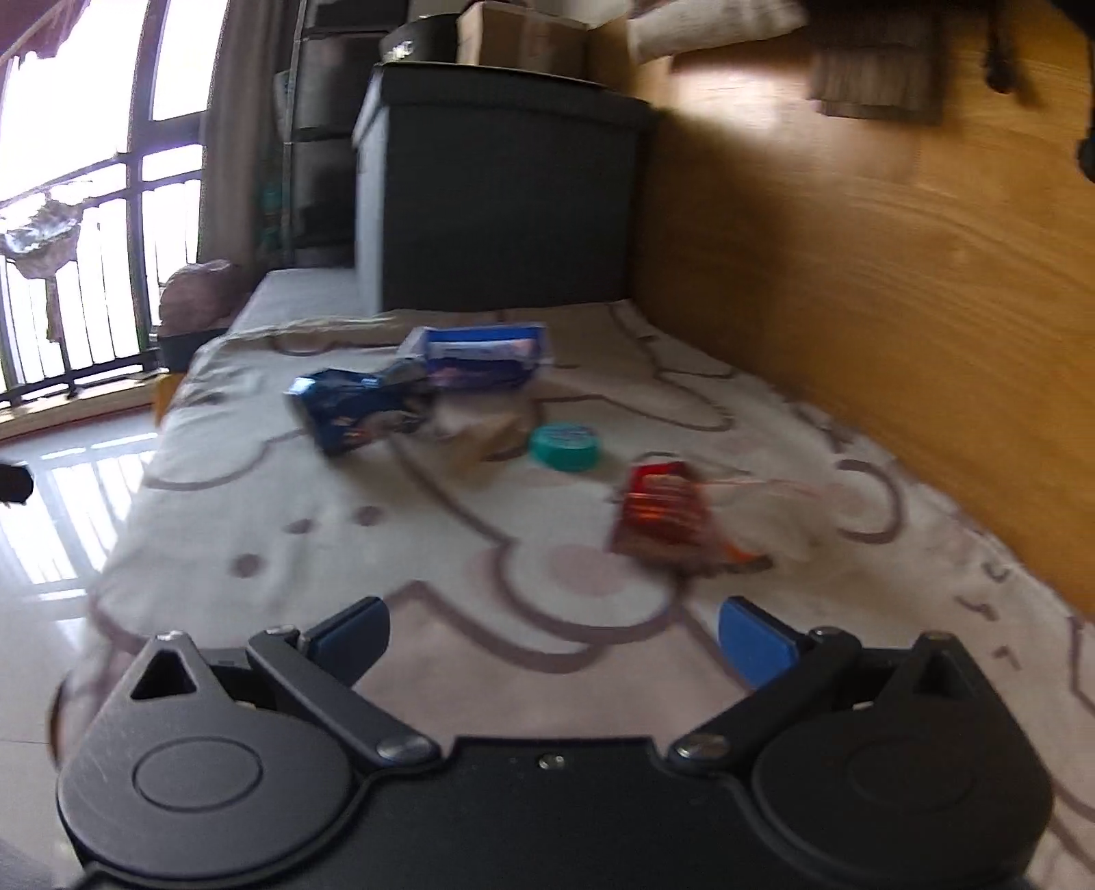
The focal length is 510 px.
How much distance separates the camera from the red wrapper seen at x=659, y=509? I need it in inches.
11.2

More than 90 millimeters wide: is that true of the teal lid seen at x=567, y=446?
Nope

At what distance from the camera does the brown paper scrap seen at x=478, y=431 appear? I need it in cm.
38.0

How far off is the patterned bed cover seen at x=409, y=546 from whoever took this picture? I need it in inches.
11.0

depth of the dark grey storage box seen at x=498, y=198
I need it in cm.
57.5

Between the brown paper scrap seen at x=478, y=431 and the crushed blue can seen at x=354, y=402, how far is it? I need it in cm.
9.6

